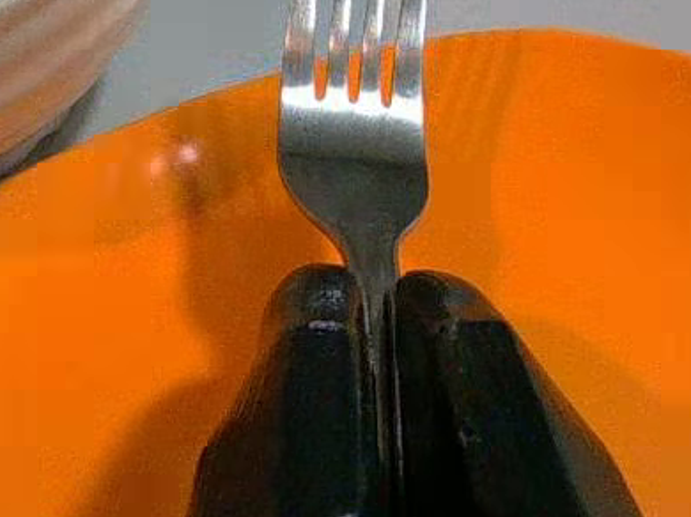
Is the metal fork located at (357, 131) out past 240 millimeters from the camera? no
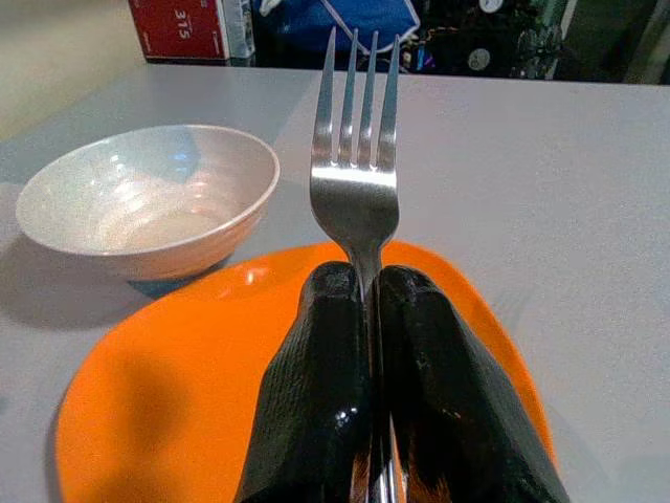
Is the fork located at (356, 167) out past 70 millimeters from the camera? yes
